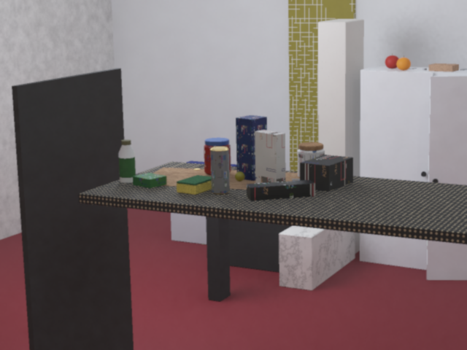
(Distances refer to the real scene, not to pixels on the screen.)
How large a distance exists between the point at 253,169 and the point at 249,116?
169 millimetres

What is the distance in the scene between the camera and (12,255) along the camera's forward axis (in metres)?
5.294

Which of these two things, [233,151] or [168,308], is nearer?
[168,308]

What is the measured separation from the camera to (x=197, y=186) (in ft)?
9.347

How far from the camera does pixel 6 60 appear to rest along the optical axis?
5544 millimetres

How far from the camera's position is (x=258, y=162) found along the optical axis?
293.9 centimetres

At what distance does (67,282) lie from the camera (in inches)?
126.61

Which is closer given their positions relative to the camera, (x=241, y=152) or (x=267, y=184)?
(x=267, y=184)

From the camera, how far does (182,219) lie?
5.459 m

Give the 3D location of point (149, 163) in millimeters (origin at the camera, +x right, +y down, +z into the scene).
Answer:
(-545, -74, 6414)

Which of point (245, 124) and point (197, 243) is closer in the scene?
point (245, 124)

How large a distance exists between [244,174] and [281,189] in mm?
258

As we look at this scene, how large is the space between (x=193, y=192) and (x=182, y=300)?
175.3 centimetres

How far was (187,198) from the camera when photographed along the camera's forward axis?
2.807 meters

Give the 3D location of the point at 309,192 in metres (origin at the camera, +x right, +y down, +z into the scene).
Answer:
(0.217, 0.049, 2.795)

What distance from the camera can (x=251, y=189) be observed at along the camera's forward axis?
9.041 feet

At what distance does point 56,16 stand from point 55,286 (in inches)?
120.29
